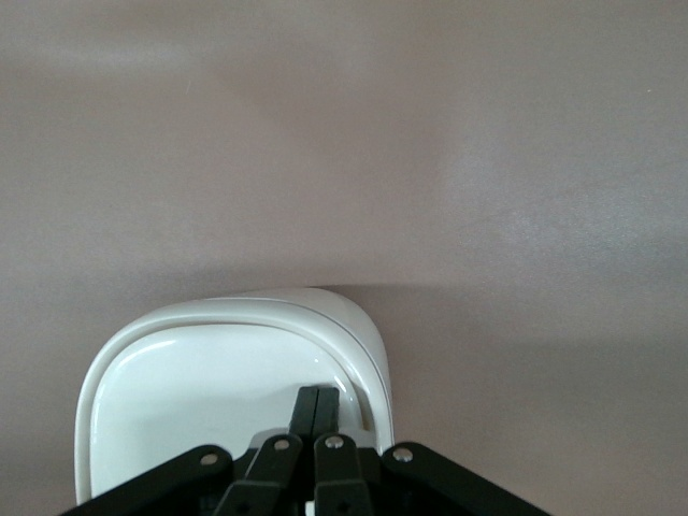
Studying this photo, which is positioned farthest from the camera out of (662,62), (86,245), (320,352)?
(86,245)

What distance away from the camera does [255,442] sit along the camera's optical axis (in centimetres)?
12.1

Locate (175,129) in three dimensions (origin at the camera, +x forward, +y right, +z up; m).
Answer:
(0.307, -0.129, 0.096)

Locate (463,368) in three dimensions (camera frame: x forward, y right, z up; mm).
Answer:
(287, 80, -76)

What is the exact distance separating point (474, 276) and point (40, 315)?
33.3 cm

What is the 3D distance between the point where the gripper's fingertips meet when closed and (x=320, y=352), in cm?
1.8

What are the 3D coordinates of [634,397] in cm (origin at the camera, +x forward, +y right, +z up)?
(27.4, 19.1, -9.3)

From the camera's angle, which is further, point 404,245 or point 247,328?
point 404,245

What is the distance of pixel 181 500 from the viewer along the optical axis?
0.092m

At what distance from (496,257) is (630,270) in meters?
0.088

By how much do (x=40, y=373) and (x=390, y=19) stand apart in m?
0.377

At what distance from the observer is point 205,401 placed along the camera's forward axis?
163 mm

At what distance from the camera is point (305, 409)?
13.4cm

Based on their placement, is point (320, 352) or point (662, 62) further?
point (662, 62)

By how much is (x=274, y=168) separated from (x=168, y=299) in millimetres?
127

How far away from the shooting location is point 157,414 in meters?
0.166

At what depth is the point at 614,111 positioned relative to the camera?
10.73 inches

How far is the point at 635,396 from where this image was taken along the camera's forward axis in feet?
0.900

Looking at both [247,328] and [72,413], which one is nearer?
[247,328]

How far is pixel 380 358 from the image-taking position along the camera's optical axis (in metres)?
0.223

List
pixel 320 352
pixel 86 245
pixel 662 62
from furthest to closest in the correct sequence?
pixel 86 245
pixel 662 62
pixel 320 352

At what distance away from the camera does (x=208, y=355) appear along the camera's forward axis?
0.161 metres

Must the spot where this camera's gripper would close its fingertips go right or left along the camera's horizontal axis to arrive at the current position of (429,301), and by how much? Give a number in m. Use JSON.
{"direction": "right", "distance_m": 0.066}

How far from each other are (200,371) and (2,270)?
27.4cm

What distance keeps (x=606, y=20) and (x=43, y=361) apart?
47.9 cm

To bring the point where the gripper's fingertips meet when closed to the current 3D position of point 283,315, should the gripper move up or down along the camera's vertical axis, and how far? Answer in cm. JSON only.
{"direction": "up", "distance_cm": 3.1}

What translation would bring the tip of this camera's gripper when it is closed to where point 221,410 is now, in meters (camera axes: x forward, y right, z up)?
(0.008, -0.040, -0.006)
